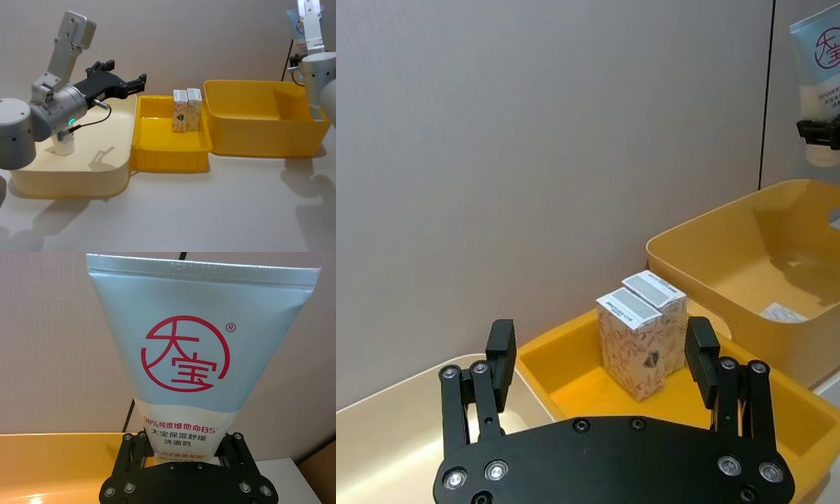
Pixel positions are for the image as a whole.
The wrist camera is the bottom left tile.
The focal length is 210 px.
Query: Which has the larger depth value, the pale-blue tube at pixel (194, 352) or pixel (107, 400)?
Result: pixel (107, 400)
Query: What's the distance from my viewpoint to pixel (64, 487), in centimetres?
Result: roughly 28.9 centimetres
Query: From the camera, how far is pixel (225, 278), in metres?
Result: roughly 0.061 metres
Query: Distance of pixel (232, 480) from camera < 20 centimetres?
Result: yep
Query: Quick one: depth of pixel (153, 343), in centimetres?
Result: roughly 7.5 centimetres
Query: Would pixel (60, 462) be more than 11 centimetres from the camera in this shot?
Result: yep
